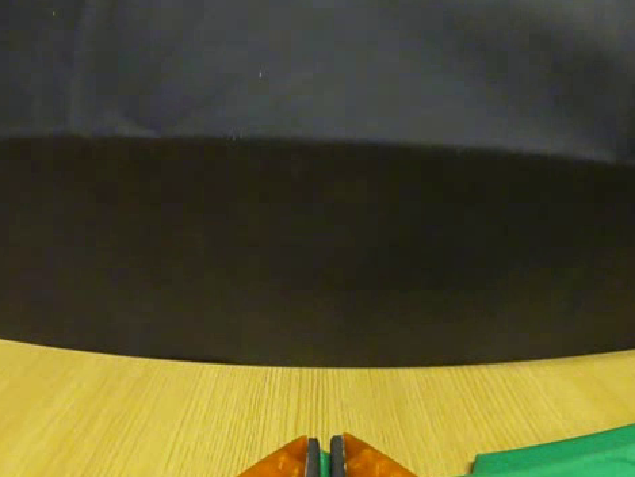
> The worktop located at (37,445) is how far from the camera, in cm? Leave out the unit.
18.1
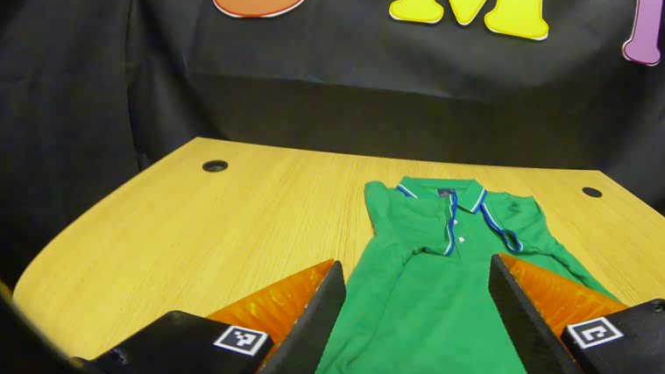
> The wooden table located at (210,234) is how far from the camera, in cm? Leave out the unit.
39.7
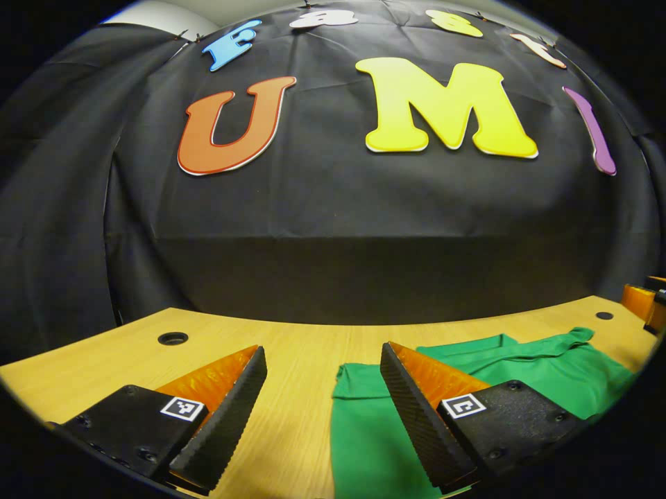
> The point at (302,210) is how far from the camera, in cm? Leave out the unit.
33.7
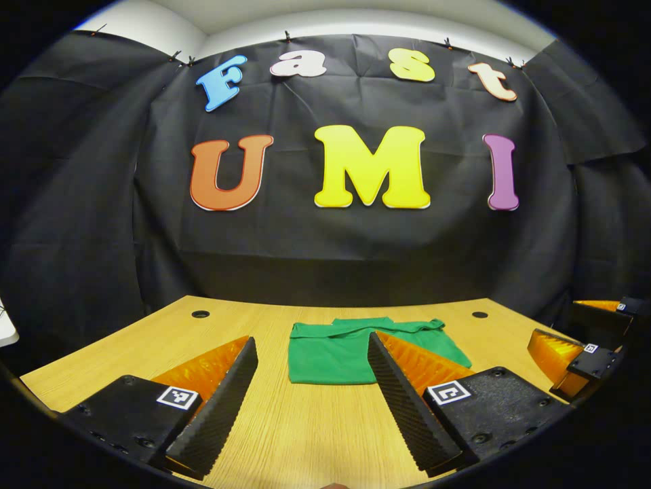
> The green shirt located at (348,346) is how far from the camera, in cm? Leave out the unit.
43.2
